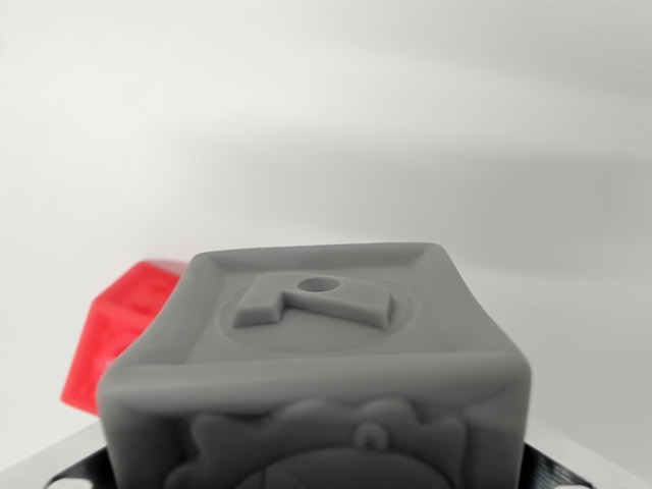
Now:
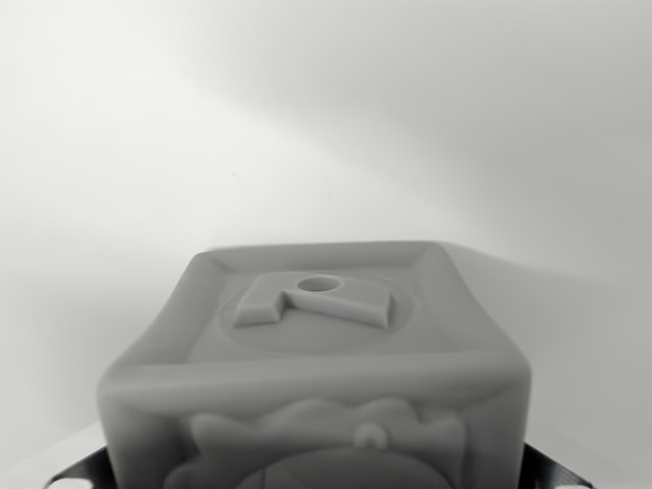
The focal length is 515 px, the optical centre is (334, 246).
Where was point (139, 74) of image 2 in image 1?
[355, 18]
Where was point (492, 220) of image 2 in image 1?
[533, 35]
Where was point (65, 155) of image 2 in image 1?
[329, 66]
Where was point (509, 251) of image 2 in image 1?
[545, 47]
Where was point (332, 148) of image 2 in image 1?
[448, 23]
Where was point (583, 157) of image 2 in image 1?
out of view
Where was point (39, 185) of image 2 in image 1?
[320, 85]
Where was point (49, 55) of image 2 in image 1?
[315, 22]
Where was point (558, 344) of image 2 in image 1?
[583, 89]
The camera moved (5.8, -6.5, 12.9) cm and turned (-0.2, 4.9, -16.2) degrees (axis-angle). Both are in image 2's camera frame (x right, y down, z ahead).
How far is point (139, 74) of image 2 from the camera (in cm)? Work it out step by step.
Same point in image 1: (355, 18)
Lens distortion: small
Without the rotation = (355, 18) rotated by (0.2, -4.9, 16.2) degrees = (374, 26)
Disparity in x = 374 - 139 = 235 px
Pixels from centre = 374 - 334 = 40 px
Depth = (focal length * move right - pixels from centre * move ahead) / disparity = (515 * 5.8 - 40 * 12.9) / 235 = (2987 - 516) / 235 = 2471 / 235 = 10.5 cm
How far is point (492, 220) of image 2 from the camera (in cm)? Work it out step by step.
Same point in image 1: (533, 35)
Lens distortion: small
Without the rotation = (533, 35) rotated by (0.2, -4.9, 16.2) degrees = (534, 96)
Disparity in y = 96 - 220 = -124 px
Pixels from centre = 96 - 246 = -150 px
Depth = (focal length * move down - pixels from centre * move ahead) / disparity = (515 * (-6.5) - (-150) * 12.9) / (-124) = (-3347.5 - (-1935)) / (-124) = -1412.5 / (-124) = 11.4 cm
